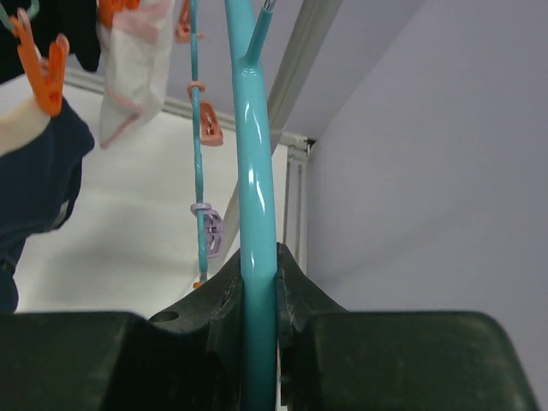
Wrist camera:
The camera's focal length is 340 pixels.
- what is distance of the point at x=482, y=249 to the camera
Report lengths in inches. Roughly is fine. Don't use digits.
- thirteen inches
- Let me know the depth of the point at x=302, y=133. Report lengths in inches. Roughly is fine. Don't use digits.
- thirty-one inches
- How much farther than the point at x=422, y=113 is the point at x=284, y=199 from the camera? Report lengths in inches. Roughly is fine. Don't use digits.
- ten inches
- how far away is the point at x=108, y=167 from the camera in this shot
Report lengths in inches. Roughly is fine. Don't use digits.
- twenty-four inches
- What's the additional depth of the point at x=412, y=70 compared with the point at x=38, y=95? Report lengths in inches. Roughly is fine. Don't use digits.
- nine inches
- How far apart, point to point, are the point at x=108, y=167 and the point at x=302, y=133? Report lengths in inches. Roughly is fine. Don't use digits.
- seventeen inches
- Tell me the distance between the point at x=38, y=95 and the point at x=422, y=113. Report lengths in inches. Roughly is fine. Don't use digits.
- eighteen inches
